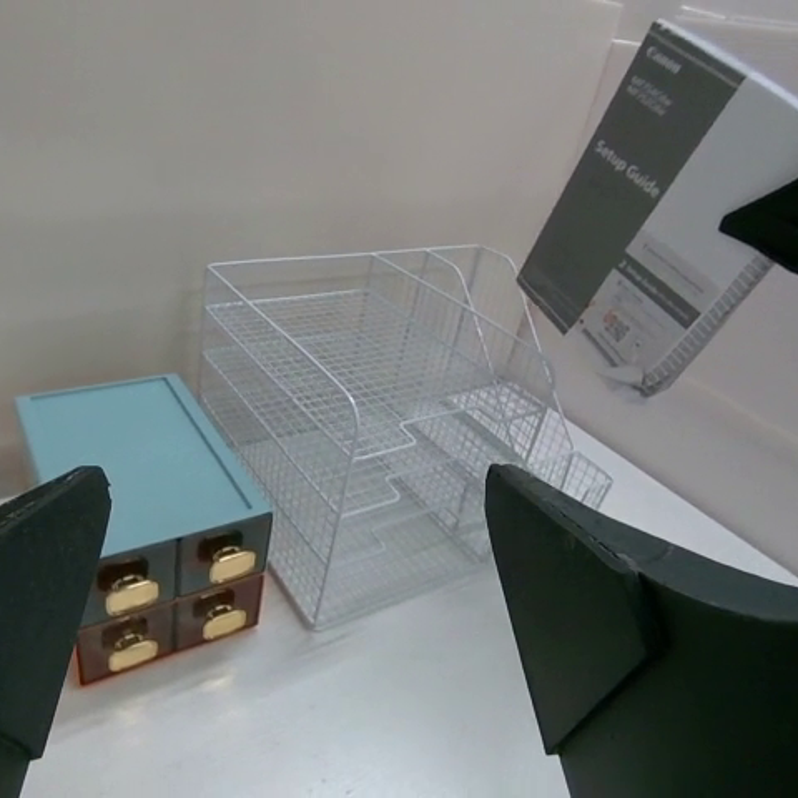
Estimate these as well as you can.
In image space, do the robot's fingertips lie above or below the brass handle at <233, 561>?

above

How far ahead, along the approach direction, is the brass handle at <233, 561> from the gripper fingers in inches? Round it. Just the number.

6

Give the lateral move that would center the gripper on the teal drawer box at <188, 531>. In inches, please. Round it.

left: 4

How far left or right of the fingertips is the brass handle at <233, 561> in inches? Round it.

left: 2

